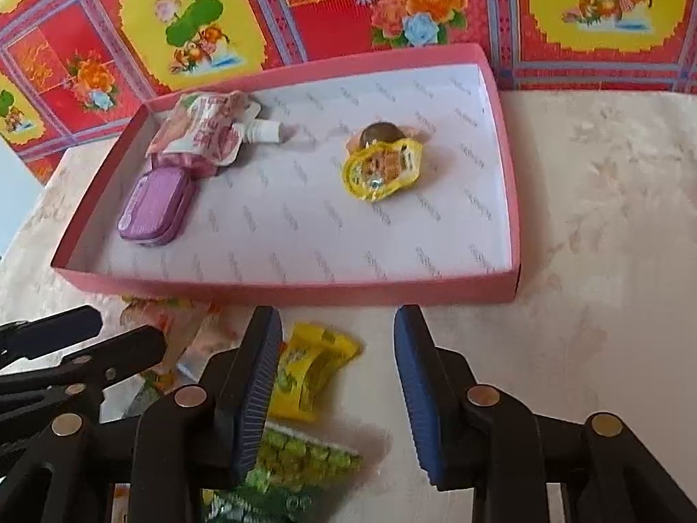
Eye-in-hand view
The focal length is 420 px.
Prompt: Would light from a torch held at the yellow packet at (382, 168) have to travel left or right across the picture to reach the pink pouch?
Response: left

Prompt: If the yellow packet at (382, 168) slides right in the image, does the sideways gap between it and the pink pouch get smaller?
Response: no

